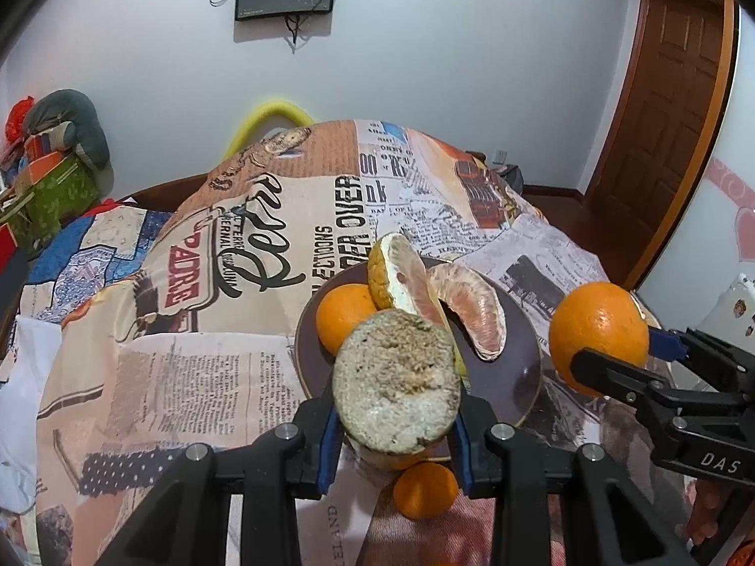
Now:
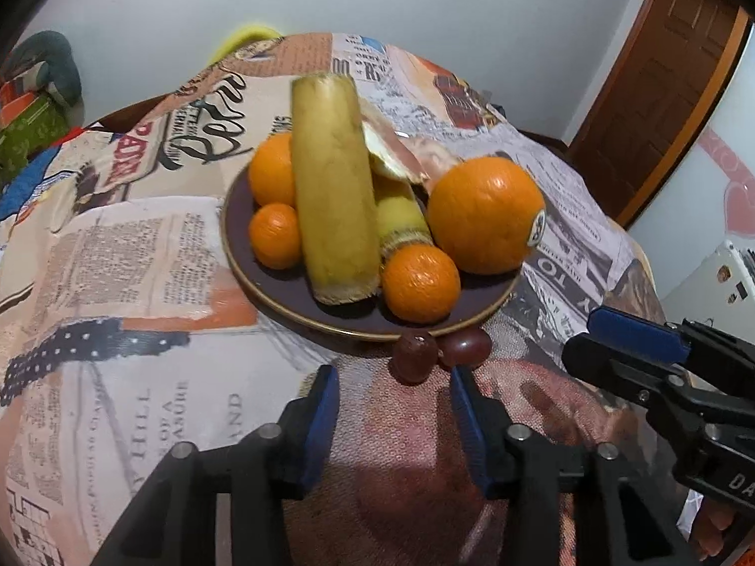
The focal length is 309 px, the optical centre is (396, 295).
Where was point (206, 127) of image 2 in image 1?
[251, 238]
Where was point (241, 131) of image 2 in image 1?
[286, 244]
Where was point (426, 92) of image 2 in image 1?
[449, 185]
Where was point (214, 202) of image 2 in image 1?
[284, 341]
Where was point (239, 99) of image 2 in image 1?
[278, 205]
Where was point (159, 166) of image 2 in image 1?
[219, 292]
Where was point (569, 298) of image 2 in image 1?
[580, 401]
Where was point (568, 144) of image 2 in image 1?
[584, 192]
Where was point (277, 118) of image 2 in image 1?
[317, 229]
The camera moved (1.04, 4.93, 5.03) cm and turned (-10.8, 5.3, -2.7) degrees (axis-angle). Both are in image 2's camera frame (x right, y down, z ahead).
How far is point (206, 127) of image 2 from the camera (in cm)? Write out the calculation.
In image 1: (251, 238)
Lens distortion: too large to triangulate
Estimated depth ~ 26.6 cm
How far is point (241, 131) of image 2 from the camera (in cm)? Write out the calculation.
In image 1: (286, 244)
Lens distortion: too large to triangulate
Estimated depth ~ 27.4 cm
